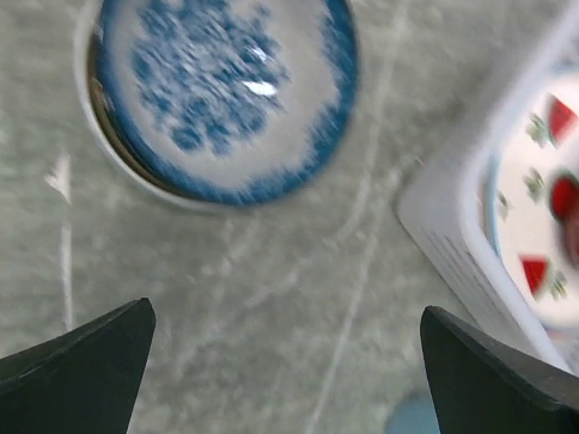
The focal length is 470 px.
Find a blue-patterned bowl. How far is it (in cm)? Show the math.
Position in the image: (226, 66)
Edges: (102, 86), (357, 86)
Size in the image = 357 − 102 = 255 px
Actual size ≈ 11.5 cm
Distance = focal length × actual size ÷ size in the image = 470 × 11.5 ÷ 255 = 21.2 cm
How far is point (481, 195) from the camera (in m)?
0.317
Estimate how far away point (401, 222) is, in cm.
36.1
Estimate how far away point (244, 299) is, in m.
0.304
